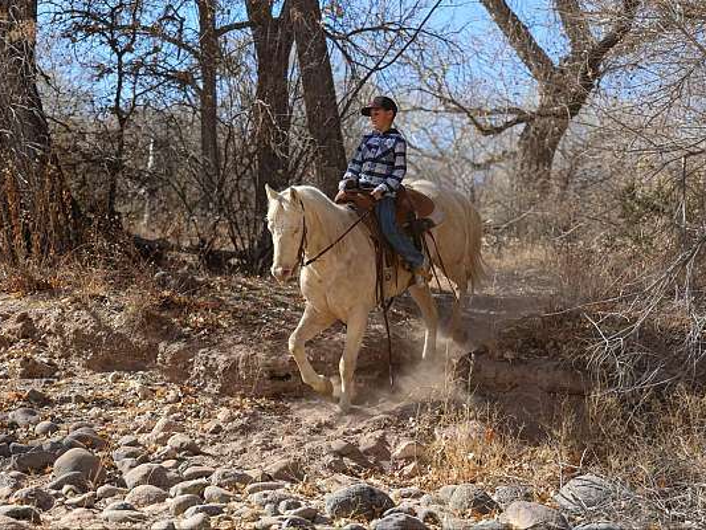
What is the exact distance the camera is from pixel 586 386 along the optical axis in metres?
8.87

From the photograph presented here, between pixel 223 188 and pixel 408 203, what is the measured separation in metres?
3.97

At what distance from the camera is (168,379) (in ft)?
30.2

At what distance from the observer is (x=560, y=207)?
51.6 feet

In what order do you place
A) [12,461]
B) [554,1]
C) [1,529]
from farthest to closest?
[554,1] > [12,461] > [1,529]

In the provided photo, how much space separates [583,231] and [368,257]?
22.8ft

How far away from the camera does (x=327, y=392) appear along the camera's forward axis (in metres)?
8.67

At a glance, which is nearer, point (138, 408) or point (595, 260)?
point (138, 408)

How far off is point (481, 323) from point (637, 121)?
9.24 feet

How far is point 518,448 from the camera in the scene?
762 centimetres

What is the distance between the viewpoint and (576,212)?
15110mm

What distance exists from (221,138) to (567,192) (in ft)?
22.5

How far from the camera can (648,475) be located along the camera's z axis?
259 inches

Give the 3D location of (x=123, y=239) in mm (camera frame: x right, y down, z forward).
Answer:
(-2786, -314, 11257)

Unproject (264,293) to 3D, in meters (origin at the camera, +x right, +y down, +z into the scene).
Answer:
(-1.02, 0.33, 10.66)

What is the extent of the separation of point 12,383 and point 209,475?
9.87 feet

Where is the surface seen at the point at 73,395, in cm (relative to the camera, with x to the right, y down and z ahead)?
(-260, 122, 863)

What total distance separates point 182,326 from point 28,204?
9.72ft

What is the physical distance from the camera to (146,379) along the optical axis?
9148 mm

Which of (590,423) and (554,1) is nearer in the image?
(590,423)

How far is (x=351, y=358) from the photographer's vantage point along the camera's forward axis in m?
8.27

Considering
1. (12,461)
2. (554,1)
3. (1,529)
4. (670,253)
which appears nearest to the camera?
(1,529)
